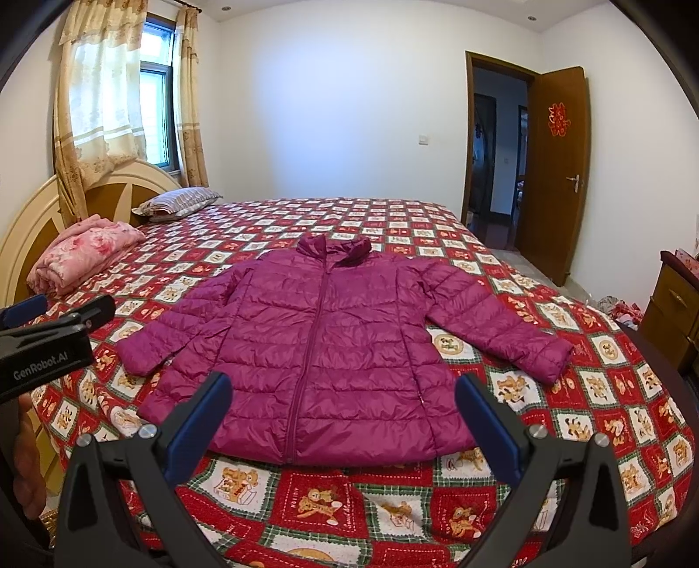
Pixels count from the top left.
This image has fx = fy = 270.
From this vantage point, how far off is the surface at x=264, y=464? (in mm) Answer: 261 millimetres
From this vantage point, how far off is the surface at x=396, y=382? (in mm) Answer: 335 millimetres
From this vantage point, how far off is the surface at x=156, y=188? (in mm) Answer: 1503 millimetres
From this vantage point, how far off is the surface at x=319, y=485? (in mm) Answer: 238 millimetres
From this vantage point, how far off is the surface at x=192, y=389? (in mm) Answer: 339 millimetres
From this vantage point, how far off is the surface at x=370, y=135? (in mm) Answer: 2124 millimetres
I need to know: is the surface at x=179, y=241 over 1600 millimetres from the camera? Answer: nope
